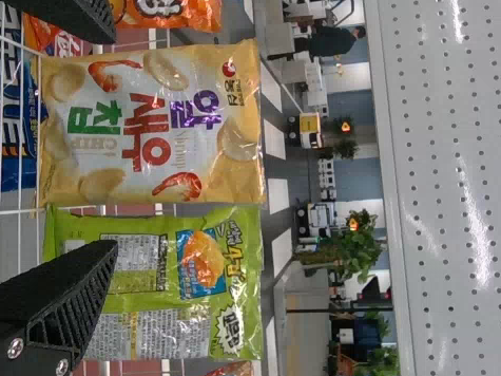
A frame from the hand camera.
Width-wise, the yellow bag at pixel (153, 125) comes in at 22.1 cm.
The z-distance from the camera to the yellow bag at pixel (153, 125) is 42.0 cm.
